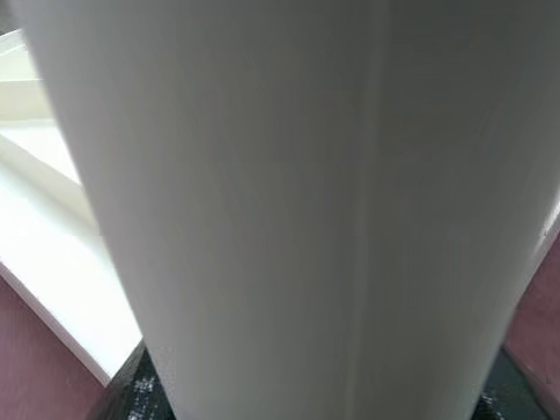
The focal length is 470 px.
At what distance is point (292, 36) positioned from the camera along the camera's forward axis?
0.040m

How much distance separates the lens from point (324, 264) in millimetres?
50

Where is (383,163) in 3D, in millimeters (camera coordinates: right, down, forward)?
(10, -4, 44)

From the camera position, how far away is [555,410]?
6.5 centimetres

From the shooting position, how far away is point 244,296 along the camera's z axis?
54 mm

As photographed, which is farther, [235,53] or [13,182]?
[13,182]

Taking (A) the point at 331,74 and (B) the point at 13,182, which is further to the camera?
(B) the point at 13,182

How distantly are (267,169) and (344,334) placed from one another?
2.2 centimetres

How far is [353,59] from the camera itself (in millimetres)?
41

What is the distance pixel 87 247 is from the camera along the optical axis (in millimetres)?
197

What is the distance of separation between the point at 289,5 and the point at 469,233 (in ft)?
0.094

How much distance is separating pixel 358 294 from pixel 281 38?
0.028m

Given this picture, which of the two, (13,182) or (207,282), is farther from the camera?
(13,182)

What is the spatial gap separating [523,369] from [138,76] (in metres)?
0.066

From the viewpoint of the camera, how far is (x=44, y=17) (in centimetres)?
4.5

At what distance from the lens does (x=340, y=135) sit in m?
0.043

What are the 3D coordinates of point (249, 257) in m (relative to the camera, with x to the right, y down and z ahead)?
(-0.003, 0.005, 0.051)

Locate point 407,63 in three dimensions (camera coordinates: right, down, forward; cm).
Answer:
(1.1, -1.2, 4.1)

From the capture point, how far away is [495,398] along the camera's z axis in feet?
0.209

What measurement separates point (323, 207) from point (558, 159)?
0.024 meters
